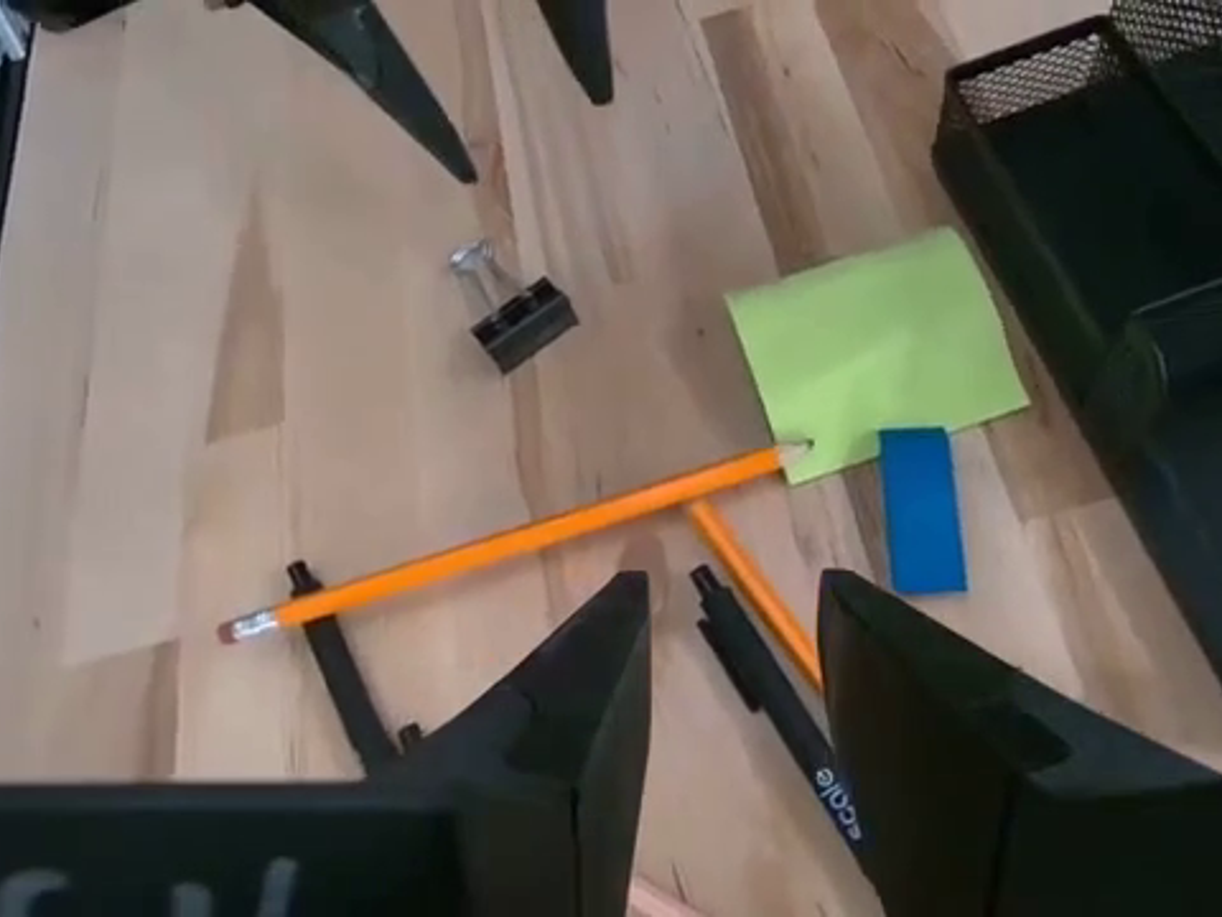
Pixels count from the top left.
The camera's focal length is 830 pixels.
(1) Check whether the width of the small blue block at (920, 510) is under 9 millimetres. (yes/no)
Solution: No
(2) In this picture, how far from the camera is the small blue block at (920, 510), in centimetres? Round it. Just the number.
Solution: 23
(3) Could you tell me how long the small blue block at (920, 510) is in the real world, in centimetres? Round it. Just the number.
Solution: 5
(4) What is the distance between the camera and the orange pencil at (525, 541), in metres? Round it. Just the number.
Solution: 0.25
